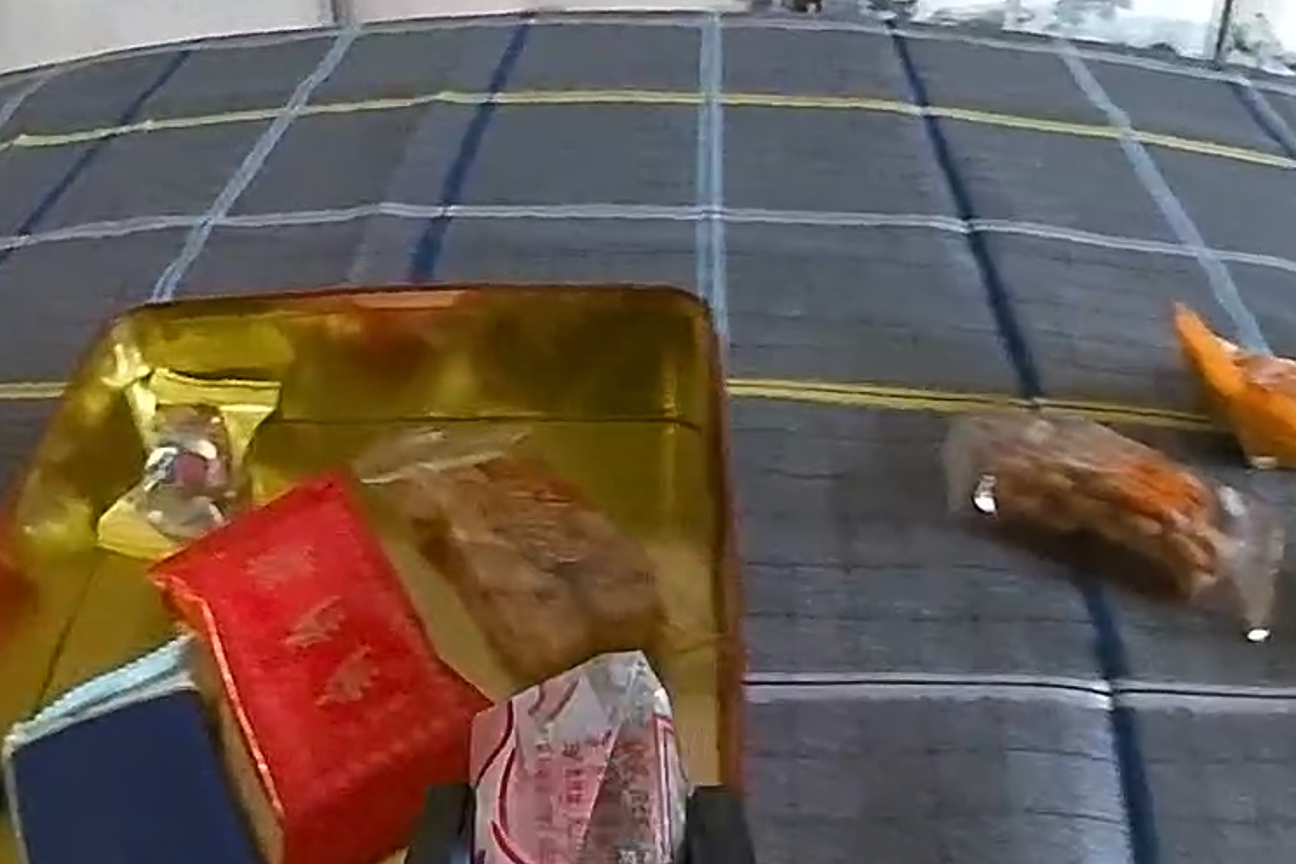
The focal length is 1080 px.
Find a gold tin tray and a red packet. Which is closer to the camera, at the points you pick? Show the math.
Gold tin tray: pixel (413, 330), depth ≈ 29.2 cm
Red packet: pixel (319, 657), depth ≈ 24.2 cm
Compare the depths: 24.2 < 29.2
Answer: red packet
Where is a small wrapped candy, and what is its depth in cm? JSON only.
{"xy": [190, 467], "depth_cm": 28.6}
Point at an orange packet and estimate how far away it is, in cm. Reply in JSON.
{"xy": [1274, 399], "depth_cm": 26.8}
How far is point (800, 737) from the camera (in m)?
0.242
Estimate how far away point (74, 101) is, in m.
0.539
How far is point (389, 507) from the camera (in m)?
0.284
